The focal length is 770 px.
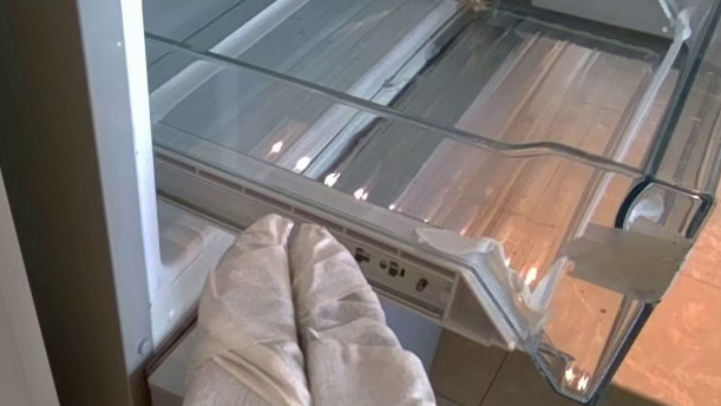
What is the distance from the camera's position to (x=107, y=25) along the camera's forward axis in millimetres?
322

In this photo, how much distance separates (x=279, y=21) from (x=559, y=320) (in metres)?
0.32

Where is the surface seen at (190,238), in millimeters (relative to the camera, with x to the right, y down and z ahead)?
(-107, 22, 475)

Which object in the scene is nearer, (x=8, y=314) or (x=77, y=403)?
(x=8, y=314)

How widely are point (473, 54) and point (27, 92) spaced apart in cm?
51.0

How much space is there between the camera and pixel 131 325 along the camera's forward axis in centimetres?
42.7

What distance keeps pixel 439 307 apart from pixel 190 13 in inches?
9.99

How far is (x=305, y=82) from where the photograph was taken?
61.0 cm

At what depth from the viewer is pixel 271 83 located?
1.863 ft

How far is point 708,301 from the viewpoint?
67.49 inches

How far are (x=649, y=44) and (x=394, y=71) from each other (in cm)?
24.1

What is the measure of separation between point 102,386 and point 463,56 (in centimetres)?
47.0

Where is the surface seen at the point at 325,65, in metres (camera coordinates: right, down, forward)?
(-0.033, -0.110, 0.645)

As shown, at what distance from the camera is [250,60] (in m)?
0.57

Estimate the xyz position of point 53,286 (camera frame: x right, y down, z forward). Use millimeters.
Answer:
(-166, 44, 396)

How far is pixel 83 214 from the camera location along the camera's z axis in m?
0.36

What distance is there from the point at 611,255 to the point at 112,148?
0.739ft

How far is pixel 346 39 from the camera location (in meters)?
0.68

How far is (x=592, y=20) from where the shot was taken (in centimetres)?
78.0
